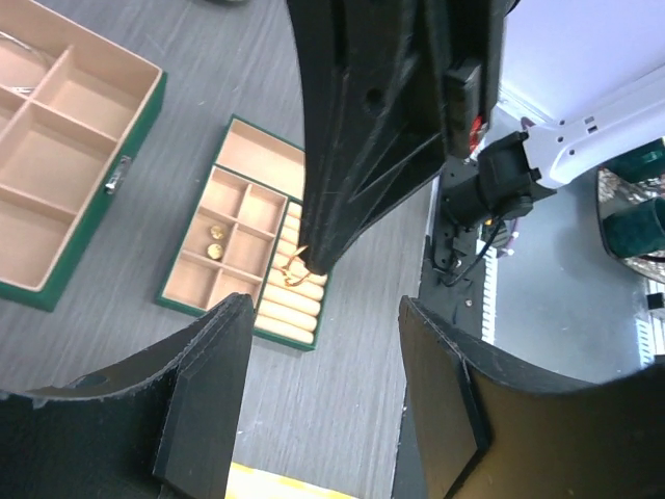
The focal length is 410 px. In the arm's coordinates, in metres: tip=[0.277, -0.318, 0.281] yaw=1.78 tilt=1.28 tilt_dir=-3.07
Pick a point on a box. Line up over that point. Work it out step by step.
Box: pixel (81, 99)
Spot straight below the gripper: (204, 367)
Offset right in the image ≈ -0.145 m
Offset up in the image ≈ 0.240 m
Image right, in the arm's axes = (cos(yaw), sin(yaw)) = (cos(1.78), sin(1.78)) = (-0.208, 0.978)
Image up, in the arm's axes = (-sin(yaw), cos(yaw)) = (-0.978, -0.208)
Move = offset right × image right + offset up × image up = -0.145 × (-0.208, 0.978) + 0.240 × (-0.978, -0.208) = (-0.205, -0.192) m
New position = tip + move = (0.277, -0.318) + (-0.205, -0.192) = (0.072, -0.510) m
Length of the move = √((-0.205)² + (-0.192)²) = 0.281 m
Lined up before moving (within 0.02 m)? 0.281 ≥ 0.02, so no
